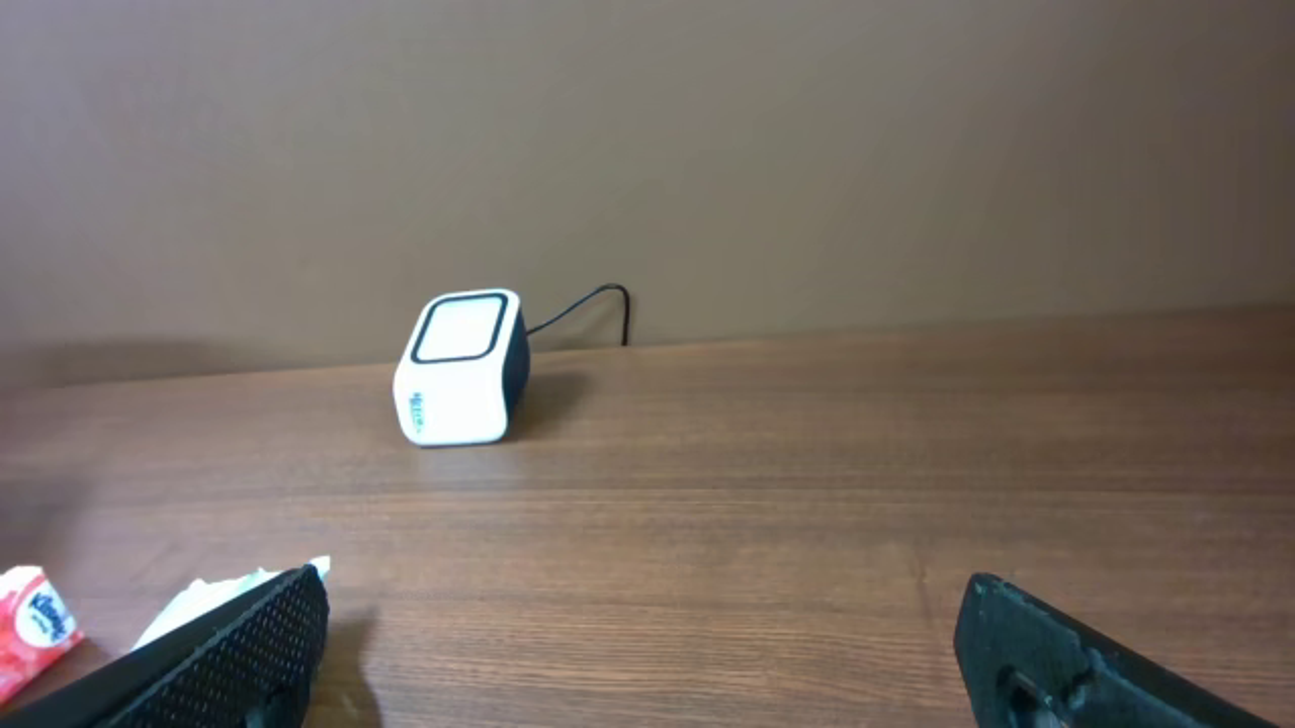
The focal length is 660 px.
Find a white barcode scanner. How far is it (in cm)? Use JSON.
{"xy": [466, 362], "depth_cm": 50.5}
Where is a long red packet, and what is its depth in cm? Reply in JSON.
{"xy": [37, 623], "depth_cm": 34.7}
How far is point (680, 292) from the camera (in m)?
0.622
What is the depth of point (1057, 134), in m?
0.516
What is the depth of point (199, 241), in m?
0.675
